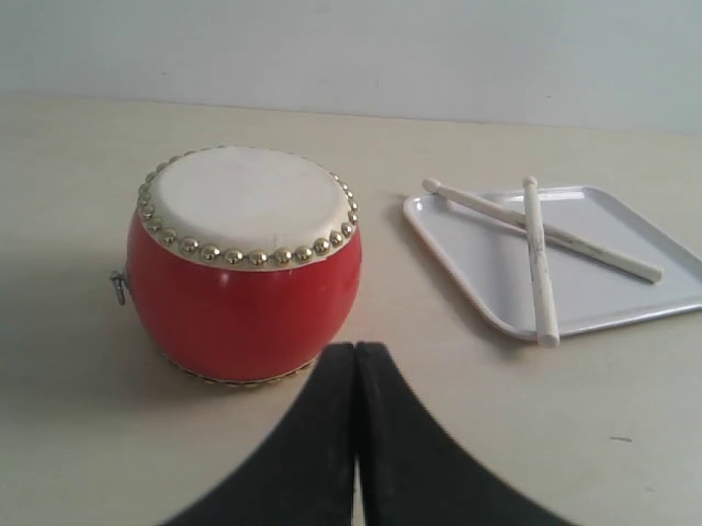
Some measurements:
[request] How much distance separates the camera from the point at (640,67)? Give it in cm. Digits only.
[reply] 73.1
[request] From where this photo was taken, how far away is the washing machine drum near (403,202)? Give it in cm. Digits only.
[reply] Not in frame.
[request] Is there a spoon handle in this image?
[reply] No.
